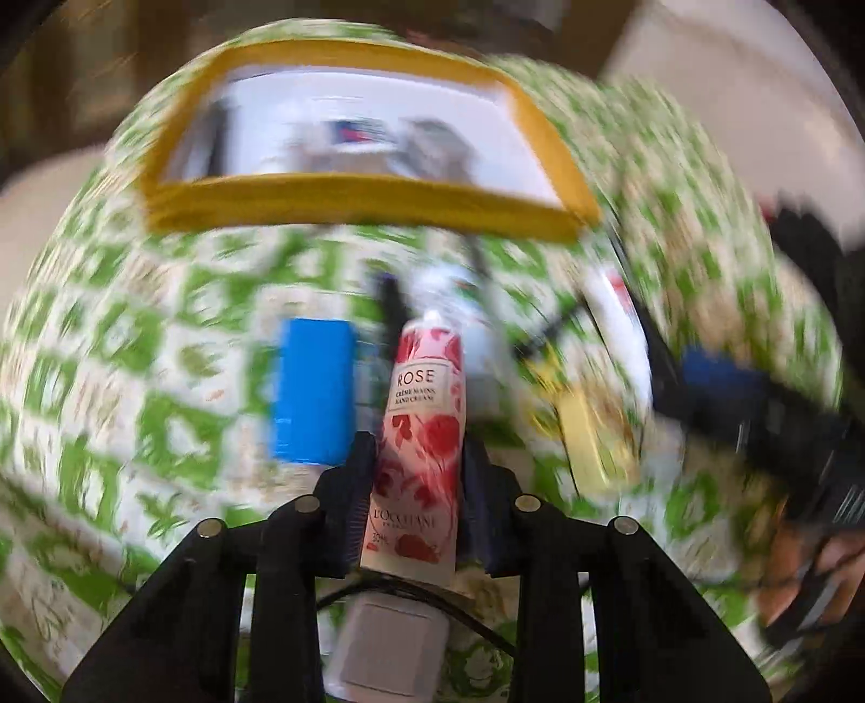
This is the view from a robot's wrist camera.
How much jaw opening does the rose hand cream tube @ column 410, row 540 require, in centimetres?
2.9 centimetres

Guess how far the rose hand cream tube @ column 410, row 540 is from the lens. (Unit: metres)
0.095 metres

